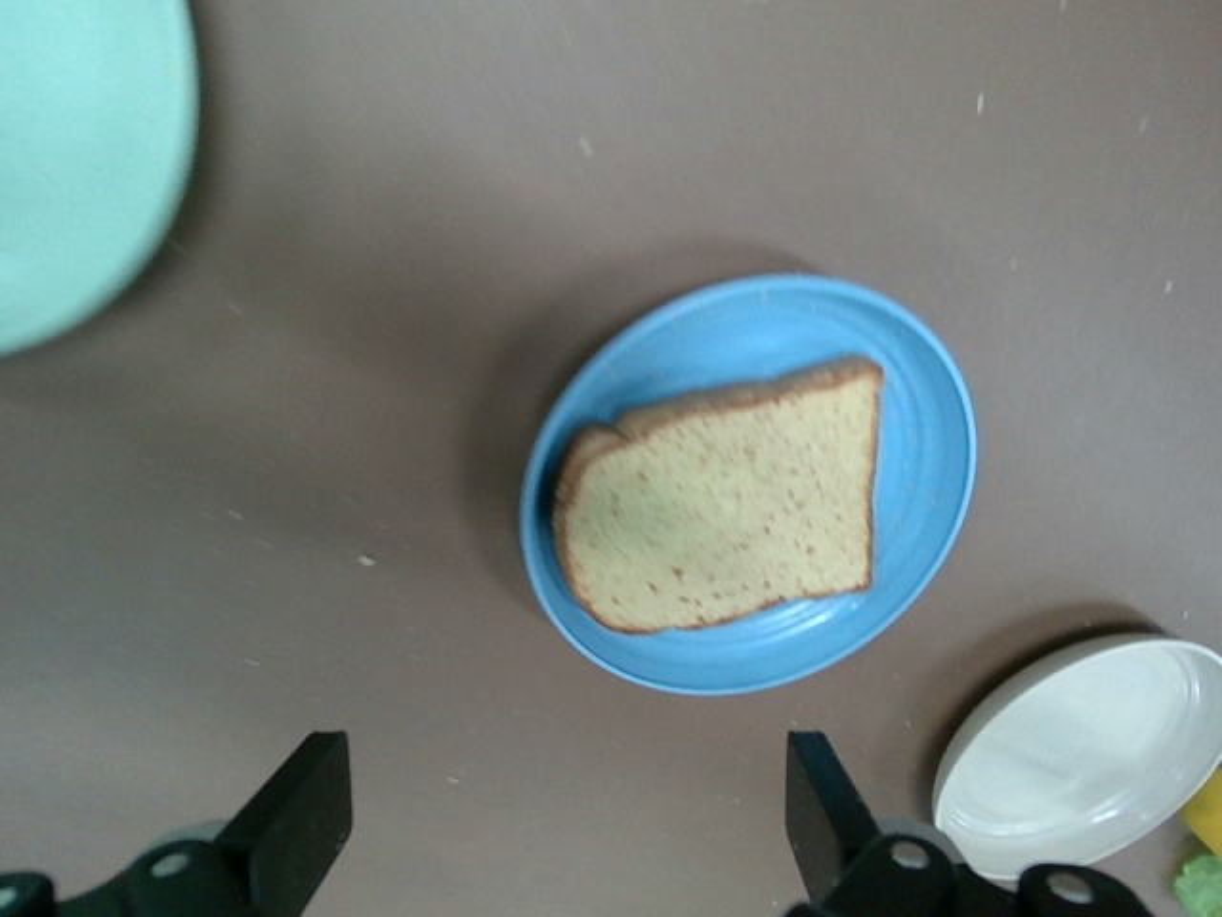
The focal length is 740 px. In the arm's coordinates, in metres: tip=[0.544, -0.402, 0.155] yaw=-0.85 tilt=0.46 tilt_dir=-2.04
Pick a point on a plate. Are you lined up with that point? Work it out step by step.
Plate: at (934, 423)
Spot straight below the gripper: (518, 431)
Offset right in the picture: about 0.178 m
Offset up in the picture: about -0.008 m
Picture right, in the arm's axes = (cos(yaw), sin(yaw)) = (cos(-0.85), sin(-0.85)) = (0.660, -0.751)
Picture up, in the arm's axes = (-sin(yaw), cos(yaw)) = (0.751, 0.660)
Move = offset right * picture right + offset up * picture up = 0.178 * (0.660, -0.751) + (-0.008) * (0.751, 0.660) = (0.111, -0.139) m
New position = tip + move = (0.544, -0.402) + (0.111, -0.139) = (0.655, -0.541) m
Length of the move = sqrt(0.111^2 + (-0.139)^2) = 0.178 m
Lined up (within 0.02 m)? 0.178 >= 0.02, so no
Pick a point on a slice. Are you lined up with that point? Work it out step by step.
Slice: at (728, 501)
Spot straight below the gripper: (518, 431)
Offset right in the picture: about 0.083 m
Offset up in the picture: about -0.030 m
Picture right, in the arm's axes = (cos(yaw), sin(yaw)) = (cos(-0.85), sin(-0.85)) = (0.660, -0.751)
Picture up, in the arm's axes = (-sin(yaw), cos(yaw)) = (0.751, 0.660)
Move = offset right * picture right + offset up * picture up = 0.083 * (0.660, -0.751) + (-0.030) * (0.751, 0.660) = (0.032, -0.082) m
New position = tip + move = (0.544, -0.402) + (0.032, -0.082) = (0.576, -0.484) m
Length of the move = sqrt(0.032^2 + (-0.082)^2) = 0.088 m
Lined up (within 0.02 m)? 0.088 >= 0.02, so no
